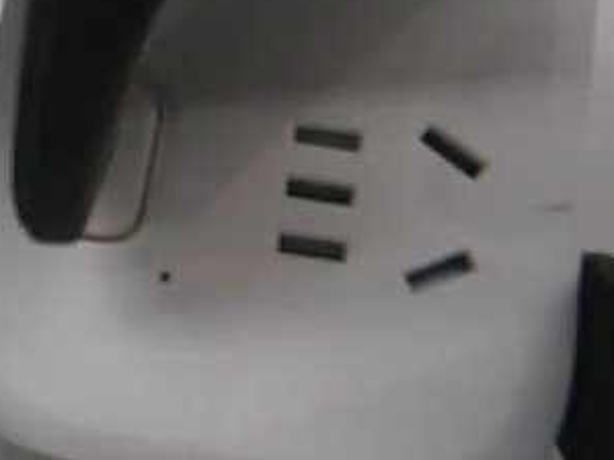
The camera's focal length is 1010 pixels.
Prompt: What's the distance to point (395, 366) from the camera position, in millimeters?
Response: 110 mm

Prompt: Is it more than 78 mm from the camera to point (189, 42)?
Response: Yes

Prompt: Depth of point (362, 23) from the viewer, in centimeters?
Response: 11.7 cm

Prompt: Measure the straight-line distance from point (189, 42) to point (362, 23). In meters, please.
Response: 0.020 m

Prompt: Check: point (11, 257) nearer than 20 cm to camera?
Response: Yes

